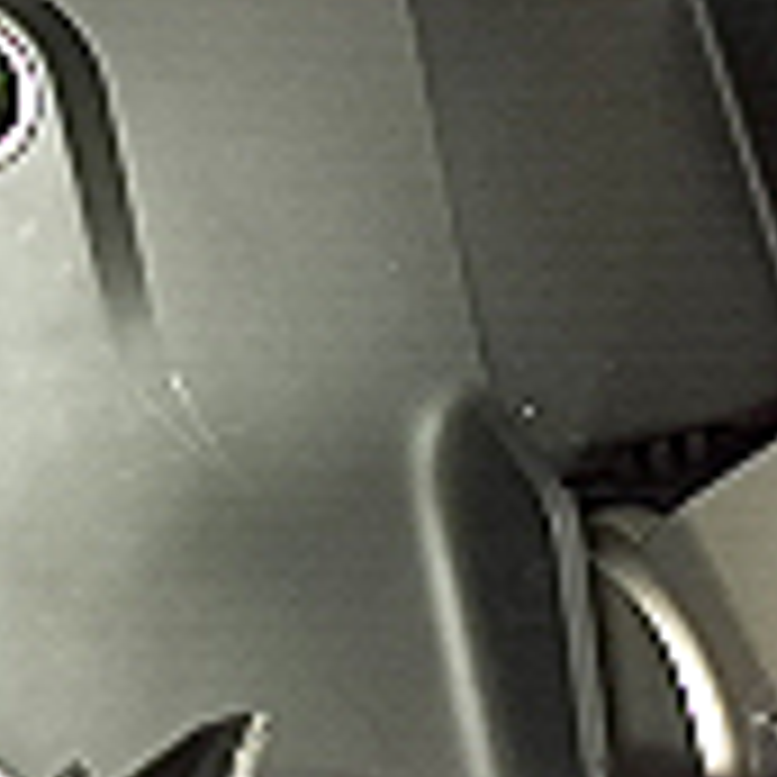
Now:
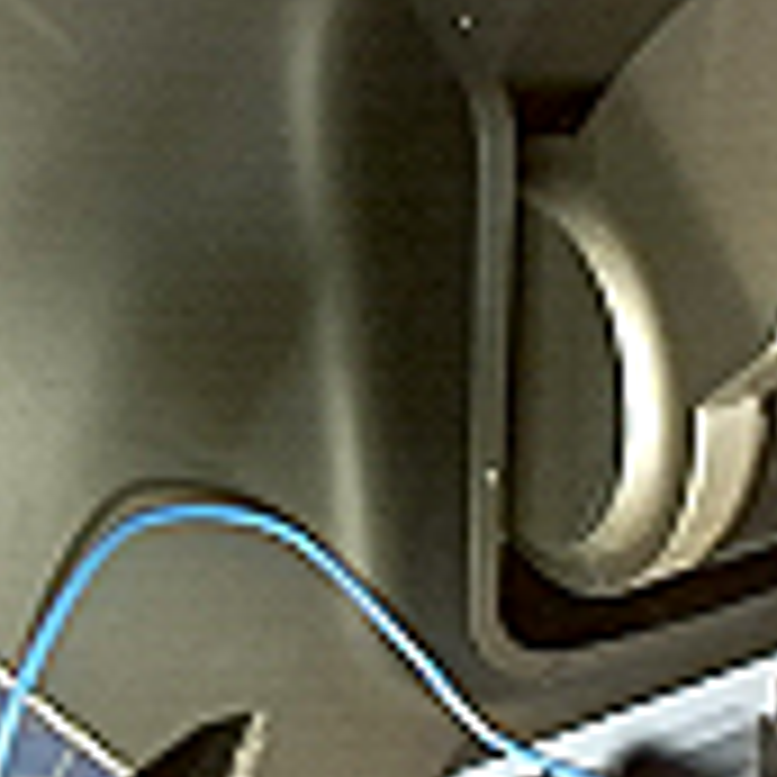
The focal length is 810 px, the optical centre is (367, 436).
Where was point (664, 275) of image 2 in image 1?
[705, 627]
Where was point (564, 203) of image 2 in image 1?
[624, 568]
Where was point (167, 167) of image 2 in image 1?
[333, 561]
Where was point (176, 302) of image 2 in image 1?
[344, 656]
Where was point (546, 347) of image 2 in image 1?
[628, 673]
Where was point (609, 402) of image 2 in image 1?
[683, 720]
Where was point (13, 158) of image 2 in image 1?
[231, 572]
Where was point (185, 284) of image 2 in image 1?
[349, 642]
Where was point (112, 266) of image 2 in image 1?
[299, 637]
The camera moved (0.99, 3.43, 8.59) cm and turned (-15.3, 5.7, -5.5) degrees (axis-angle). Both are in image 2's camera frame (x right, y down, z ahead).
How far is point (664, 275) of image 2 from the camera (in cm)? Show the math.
Match in image 1: (705, 627)
Lens distortion: small
Without the rotation = (705, 627) rotated by (15.3, -5.7, 5.5) degrees = (597, 430)
Disparity in y = 430 - 275 = 155 px
Pixels from centre = 430 - 436 = -6 px
Depth = (focal length × move down - pixels from centre × move ahead) / disparity = (810 × 3.43 - (-6) × 8.59) / 155 = (2778.3 - (-51.54)) / 155 = 2829.84 / 155 = 18.3 cm
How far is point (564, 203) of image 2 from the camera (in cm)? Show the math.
Match in image 1: (624, 568)
Lens distortion: small
Without the rotation = (624, 568) rotated by (15.3, -5.7, 5.5) degrees = (532, 369)
Disparity in y = 369 - 203 = 166 px
Pixels from centre = 369 - 436 = -67 px
Depth = (focal length × move down - pixels from centre × move ahead) / disparity = (810 × 3.43 - (-67) × 8.59) / 166 = (2778.3 - (-575.53)) / 166 = 3353.83 / 166 = 20.2 cm
